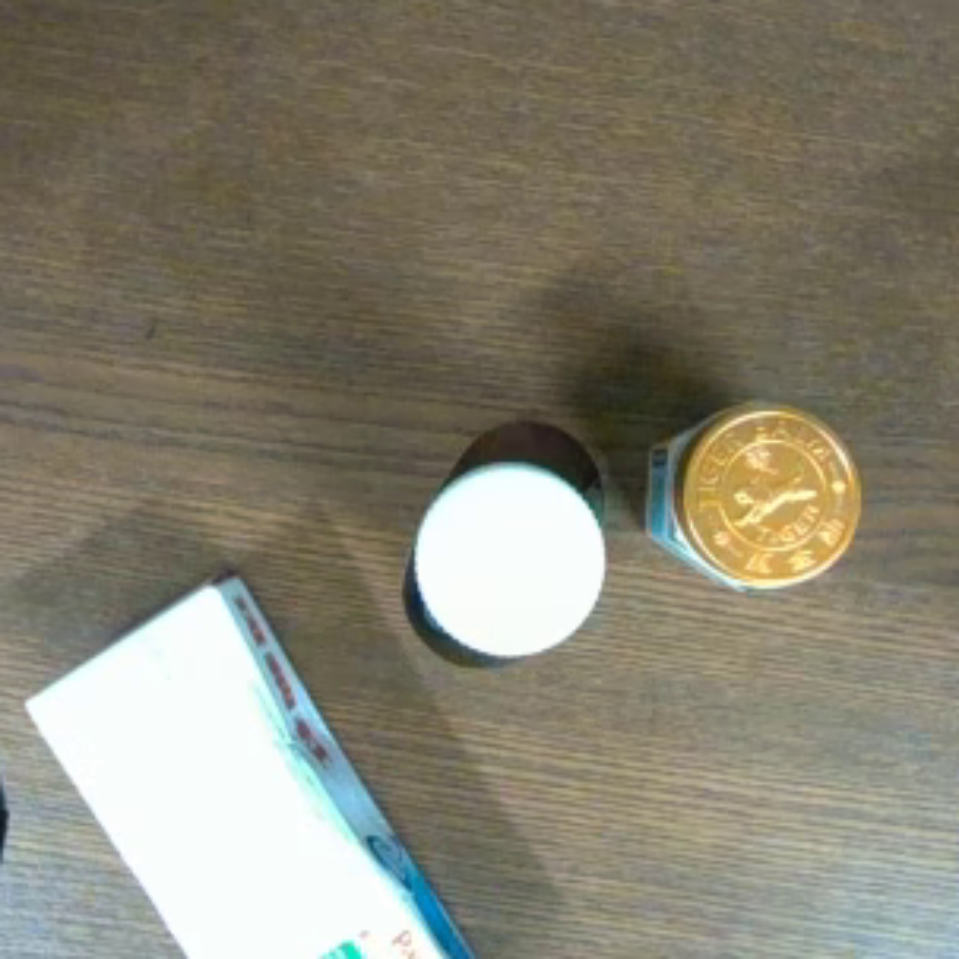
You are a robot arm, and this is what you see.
object width the white cap ... 2.9 cm.
